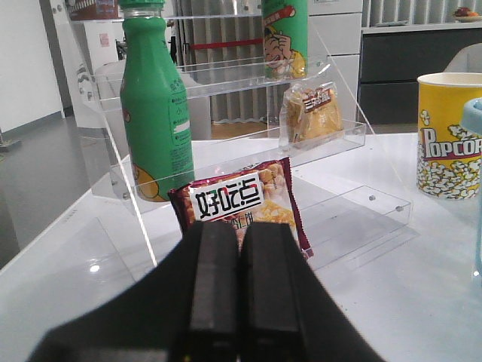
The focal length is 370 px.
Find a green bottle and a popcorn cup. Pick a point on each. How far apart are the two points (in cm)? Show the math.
Green bottle: pixel (154, 113), depth ≈ 35.7 cm
Popcorn cup: pixel (448, 136), depth ≈ 53.3 cm
Difference in the image plane ≈ 38.0 cm
Depth difference = 53.3 − 35.7 = 17.6 cm
Distance = √(difference in the image plane² + depth difference²) = √(38.0² + 17.6²) = 41.9 cm
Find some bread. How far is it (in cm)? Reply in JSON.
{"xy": [312, 113], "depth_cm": 48.5}
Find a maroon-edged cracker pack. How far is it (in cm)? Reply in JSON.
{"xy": [241, 207], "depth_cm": 37.7}
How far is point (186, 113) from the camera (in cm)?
38.1
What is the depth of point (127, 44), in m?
0.358
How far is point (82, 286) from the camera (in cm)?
42.6
